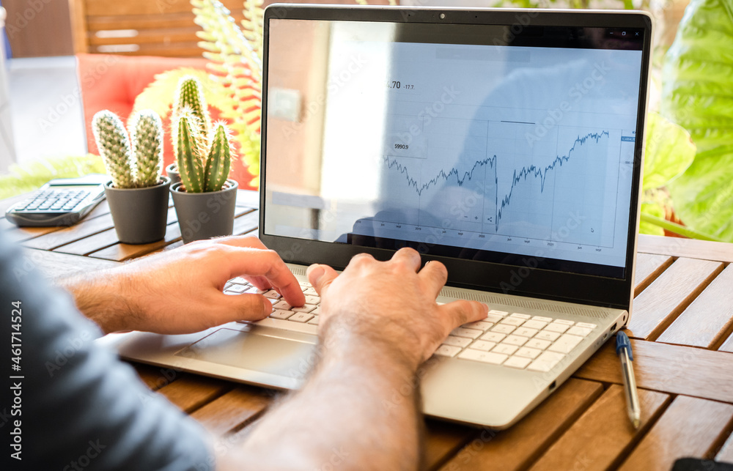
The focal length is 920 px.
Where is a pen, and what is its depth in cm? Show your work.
Pixel: (628, 377)
Opposite edges: (621, 332), (637, 428)
Size in the image = √((637 − 621)² + (428 − 332)²) = 97 px
Actual size ≈ 7.0 cm
Distance from the camera = focal length × actual size ÷ size in the image = 920 × 7.0 ÷ 97 = 66.4 cm
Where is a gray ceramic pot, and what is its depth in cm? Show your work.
Pixel: (139, 212)
Opposite edges: (112, 217), (167, 206)
Size in the image = √((167 − 112)² + (217 − 206)²) = 56 px
Actual size ≈ 5.8 cm
Distance from the camera = focal length × actual size ÷ size in the image = 920 × 5.8 ÷ 56 = 95.3 cm
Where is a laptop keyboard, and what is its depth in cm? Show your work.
Pixel: (464, 339)
Opposite edges: (226, 292), (572, 348)
Size in the image = √((572 − 226)² + (348 − 292)²) = 351 px
Actual size ≈ 26.8 cm
Distance from the camera = focal length × actual size ÷ size in the image = 920 × 26.8 ÷ 351 = 70.2 cm
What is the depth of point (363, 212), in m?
0.834
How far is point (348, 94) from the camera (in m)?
0.825
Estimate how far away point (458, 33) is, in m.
0.786
